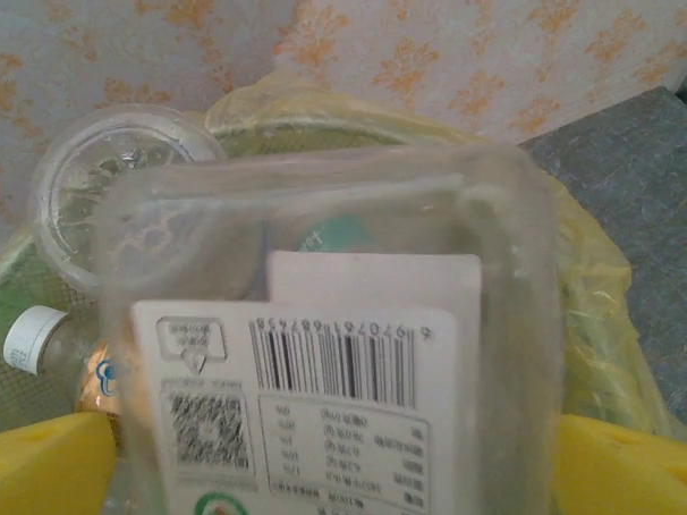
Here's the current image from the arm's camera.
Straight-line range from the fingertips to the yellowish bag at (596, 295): 0.095 m.
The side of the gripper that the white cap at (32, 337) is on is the left.
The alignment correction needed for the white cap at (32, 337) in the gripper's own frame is 0.129 m left and 0.037 m down.
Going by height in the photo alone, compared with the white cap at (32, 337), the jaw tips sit lower.
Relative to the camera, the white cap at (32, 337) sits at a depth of 0.190 m.
